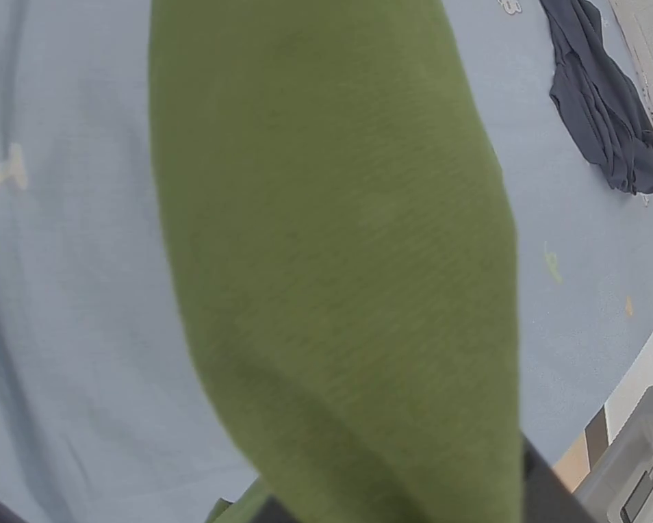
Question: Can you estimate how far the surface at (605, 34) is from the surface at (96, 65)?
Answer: 86.1 cm.

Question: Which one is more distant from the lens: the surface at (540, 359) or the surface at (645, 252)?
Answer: The surface at (645, 252).

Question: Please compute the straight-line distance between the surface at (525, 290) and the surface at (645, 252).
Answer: 36.4 cm.

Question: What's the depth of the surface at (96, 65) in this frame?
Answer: 18.4 cm.

